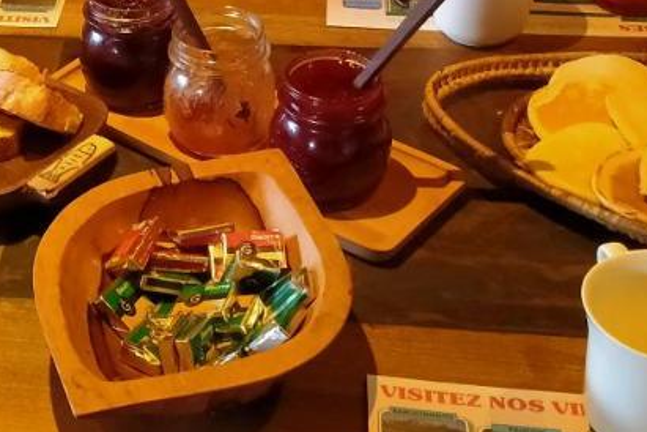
As the crow flies, the wooden heart-shaped bowl at pixel (183,210) to the spot at pixel (213,119) is 0.12 metres.
The z-distance from the camera to the wooden serving tray at pixel (351,226) is 1.45 metres.
The spot at pixel (553,417) sits 1.30 metres from the camera.
The range from the camera to the wooden heart-shaped bowl is 1.42 metres.
Relative to the camera, the spot at pixel (70,169) sits at a depth of 1.49 metres.
The distance from the camera to the spot at pixel (255,289) is 1.36 metres.
